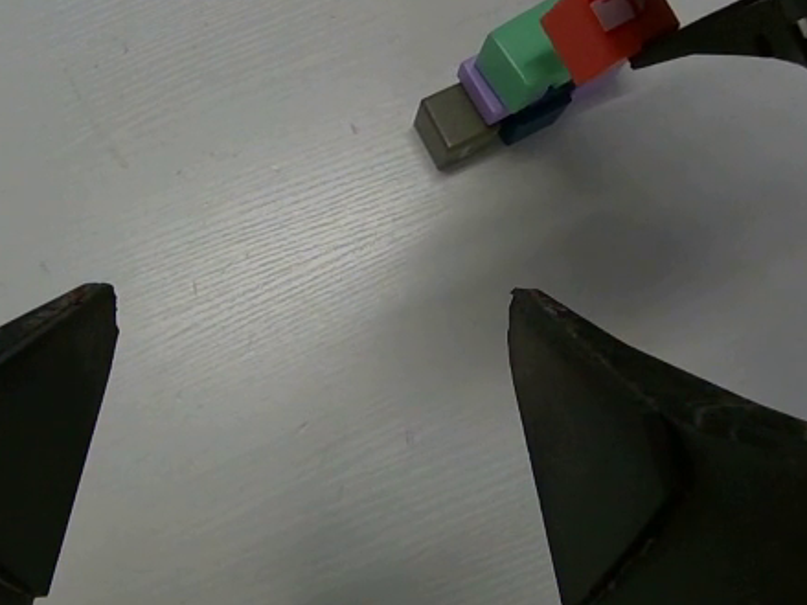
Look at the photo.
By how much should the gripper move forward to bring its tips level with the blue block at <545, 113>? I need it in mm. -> 176mm more.
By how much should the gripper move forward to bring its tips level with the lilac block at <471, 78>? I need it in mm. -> 178mm more.
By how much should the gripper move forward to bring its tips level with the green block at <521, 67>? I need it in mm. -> 156mm more.
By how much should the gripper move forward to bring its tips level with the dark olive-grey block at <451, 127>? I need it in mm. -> 167mm more.
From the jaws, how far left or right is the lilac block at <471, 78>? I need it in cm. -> Around 7cm right.
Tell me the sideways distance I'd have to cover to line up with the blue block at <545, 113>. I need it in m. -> Roughly 0.10m right for the blue block at <545, 113>.
